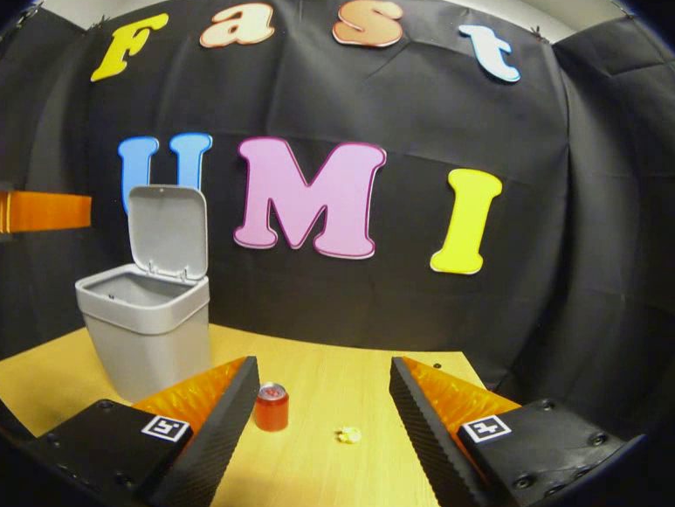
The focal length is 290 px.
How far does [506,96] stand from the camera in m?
0.560

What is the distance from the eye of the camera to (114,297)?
43.3cm

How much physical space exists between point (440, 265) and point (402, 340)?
28.6 cm

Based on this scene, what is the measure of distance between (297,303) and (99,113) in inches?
37.69

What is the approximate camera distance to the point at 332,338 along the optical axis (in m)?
0.802

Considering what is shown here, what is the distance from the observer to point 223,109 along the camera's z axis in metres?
0.582

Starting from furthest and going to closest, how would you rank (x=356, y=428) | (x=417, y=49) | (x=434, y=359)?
(x=434, y=359), (x=417, y=49), (x=356, y=428)

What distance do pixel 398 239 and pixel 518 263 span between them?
0.386m

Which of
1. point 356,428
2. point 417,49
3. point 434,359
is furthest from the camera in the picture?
point 434,359

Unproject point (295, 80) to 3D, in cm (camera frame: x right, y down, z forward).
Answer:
(-9.6, -48.7, 56.3)

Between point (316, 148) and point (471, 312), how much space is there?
0.667 metres

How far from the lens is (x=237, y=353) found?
693mm

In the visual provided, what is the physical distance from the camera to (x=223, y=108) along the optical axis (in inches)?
22.87

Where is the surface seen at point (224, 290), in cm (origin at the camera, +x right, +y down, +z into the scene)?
(-32.7, 12.7, 76.2)

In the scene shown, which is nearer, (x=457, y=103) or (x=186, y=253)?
(x=186, y=253)

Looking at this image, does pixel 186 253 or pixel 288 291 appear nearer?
pixel 186 253

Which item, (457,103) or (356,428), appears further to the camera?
(457,103)

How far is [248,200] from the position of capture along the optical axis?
2.134 feet

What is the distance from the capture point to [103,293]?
39.5 cm

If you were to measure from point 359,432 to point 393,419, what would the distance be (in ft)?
0.290

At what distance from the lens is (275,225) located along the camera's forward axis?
26.40 inches

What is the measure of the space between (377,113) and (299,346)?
75.6cm

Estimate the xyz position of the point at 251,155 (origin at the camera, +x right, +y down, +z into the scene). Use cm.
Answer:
(-20.5, -27.0, 61.4)
